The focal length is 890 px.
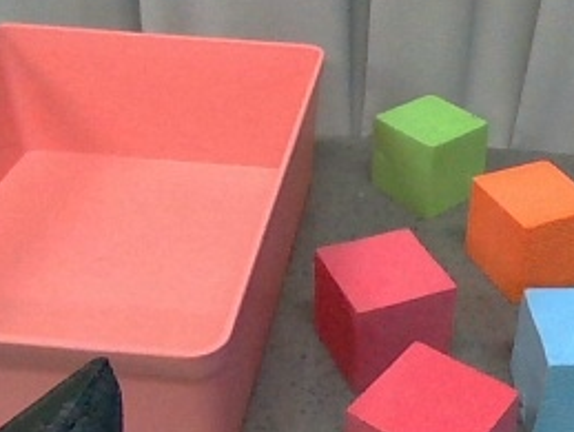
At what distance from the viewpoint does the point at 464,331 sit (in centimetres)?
52.7

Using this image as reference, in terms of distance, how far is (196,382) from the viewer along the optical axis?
373mm

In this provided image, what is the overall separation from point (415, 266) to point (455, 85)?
26.8 centimetres

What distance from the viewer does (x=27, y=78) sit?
2.256 feet

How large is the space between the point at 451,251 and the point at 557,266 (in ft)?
0.263

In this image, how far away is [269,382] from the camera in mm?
494

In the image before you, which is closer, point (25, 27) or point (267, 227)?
point (267, 227)

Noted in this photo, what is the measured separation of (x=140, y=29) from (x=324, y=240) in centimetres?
26.4

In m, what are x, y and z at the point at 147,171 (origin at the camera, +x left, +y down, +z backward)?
(0.103, -0.033, -0.687)

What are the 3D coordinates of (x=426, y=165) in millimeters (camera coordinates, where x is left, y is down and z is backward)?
(-98, -36, -612)

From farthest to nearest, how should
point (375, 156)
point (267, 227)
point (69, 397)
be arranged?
point (375, 156) > point (267, 227) > point (69, 397)

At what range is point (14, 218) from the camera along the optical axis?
2.097 ft

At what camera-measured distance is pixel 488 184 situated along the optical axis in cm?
55.3

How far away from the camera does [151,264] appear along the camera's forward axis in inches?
23.26

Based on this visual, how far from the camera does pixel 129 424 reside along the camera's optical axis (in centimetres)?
39.8

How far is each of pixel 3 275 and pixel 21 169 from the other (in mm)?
132

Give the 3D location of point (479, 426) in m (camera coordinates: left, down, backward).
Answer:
(-0.086, 0.094, -0.386)

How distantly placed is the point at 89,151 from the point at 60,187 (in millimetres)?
52

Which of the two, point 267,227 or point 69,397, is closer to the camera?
point 69,397

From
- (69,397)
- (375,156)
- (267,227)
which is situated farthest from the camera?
(375,156)

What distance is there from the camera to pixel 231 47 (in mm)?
646

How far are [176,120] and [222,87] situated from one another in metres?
0.048
